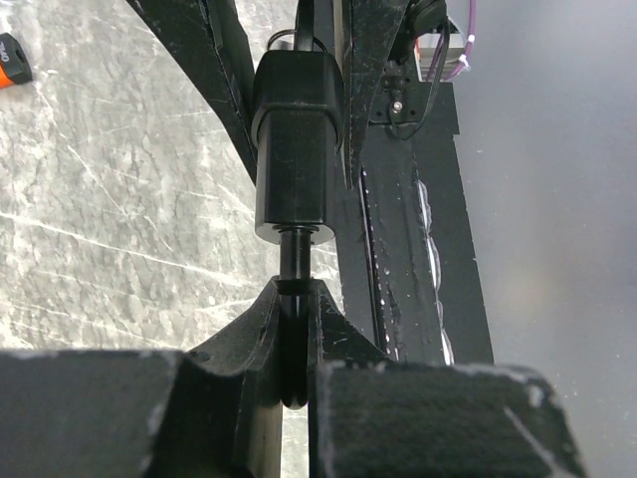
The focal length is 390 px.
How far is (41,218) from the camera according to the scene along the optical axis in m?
0.379

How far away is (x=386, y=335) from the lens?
1.353ft

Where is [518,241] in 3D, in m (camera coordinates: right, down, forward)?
(0.232, 0.000, 0.447)

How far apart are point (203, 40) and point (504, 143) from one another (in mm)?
444

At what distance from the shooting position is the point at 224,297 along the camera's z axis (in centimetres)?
39.4

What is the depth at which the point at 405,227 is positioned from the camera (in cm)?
43.1

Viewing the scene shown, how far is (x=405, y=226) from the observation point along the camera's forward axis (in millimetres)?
431

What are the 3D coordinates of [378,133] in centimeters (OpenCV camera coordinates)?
(7.0, -12.2, 44.1)

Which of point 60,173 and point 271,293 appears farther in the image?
point 60,173

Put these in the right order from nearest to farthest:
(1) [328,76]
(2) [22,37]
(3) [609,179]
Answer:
(1) [328,76]
(2) [22,37]
(3) [609,179]

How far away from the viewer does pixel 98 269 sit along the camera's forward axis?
38.0 cm

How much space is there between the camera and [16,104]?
391 mm

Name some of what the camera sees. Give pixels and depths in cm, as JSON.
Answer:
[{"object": "key", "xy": [293, 257], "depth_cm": 10.8}, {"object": "counter", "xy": [120, 200], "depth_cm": 39.3}]

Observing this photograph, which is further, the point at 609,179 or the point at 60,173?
the point at 609,179

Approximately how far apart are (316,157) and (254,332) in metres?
0.047

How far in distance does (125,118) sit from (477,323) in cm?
43.5

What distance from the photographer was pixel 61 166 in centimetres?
38.9

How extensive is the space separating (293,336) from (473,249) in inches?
15.40
